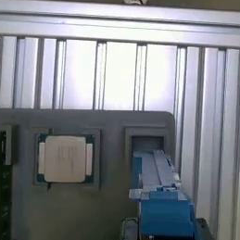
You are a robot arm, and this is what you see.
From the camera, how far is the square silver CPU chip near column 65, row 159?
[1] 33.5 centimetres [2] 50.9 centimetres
1
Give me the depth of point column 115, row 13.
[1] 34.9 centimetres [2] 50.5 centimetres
1
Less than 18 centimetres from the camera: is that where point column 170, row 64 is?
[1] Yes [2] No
2
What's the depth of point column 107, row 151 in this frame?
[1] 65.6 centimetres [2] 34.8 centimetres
2
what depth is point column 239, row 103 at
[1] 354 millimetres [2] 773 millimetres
1
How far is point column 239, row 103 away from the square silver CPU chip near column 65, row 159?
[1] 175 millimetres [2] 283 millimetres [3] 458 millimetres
1
